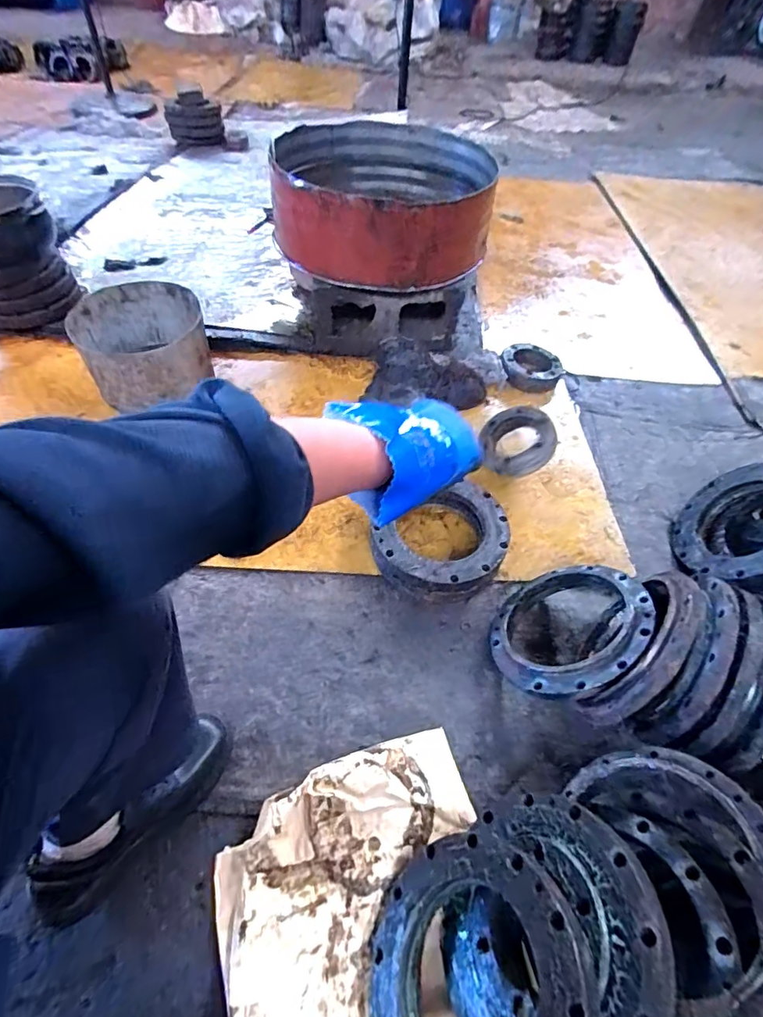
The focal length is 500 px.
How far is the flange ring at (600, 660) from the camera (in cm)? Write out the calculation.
Edges: (489, 633), (654, 633)
Physical span ≈ 25.5 cm
Span in the image = 654 − 489 = 165 px
Distance from the camera = focal length × physical span ÷ span in the image = 500 × 25.5 ÷ 165 = 77.3 cm
